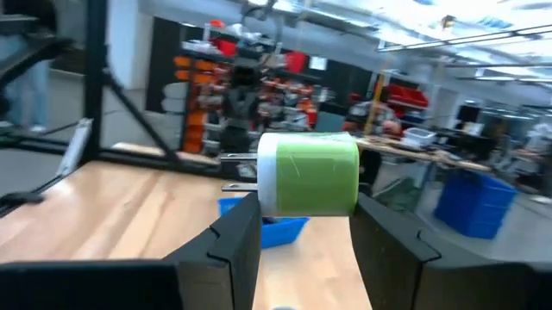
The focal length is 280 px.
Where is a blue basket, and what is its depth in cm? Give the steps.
Location: (476, 199)
Endpoints: (459, 231), (487, 176)
Apparent size = √((487 − 459)² + (231 − 176)²) = 62 px
Real size ≈ 61.7 cm
Depth = focal length × real size / apparent size = 280 × 61.7 / 62 = 278.6 cm
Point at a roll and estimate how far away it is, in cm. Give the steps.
Location: (307, 162)
Endpoints: (257, 175), (358, 174)
Apparent size = √((358 − 257)² + (175 − 174)²) = 101 px
Real size ≈ 3.5 cm
Depth = focal length × real size / apparent size = 280 × 3.5 / 101 = 9.7 cm
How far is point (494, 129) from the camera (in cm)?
432.8
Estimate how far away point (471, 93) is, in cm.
439.9
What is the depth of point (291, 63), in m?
2.215
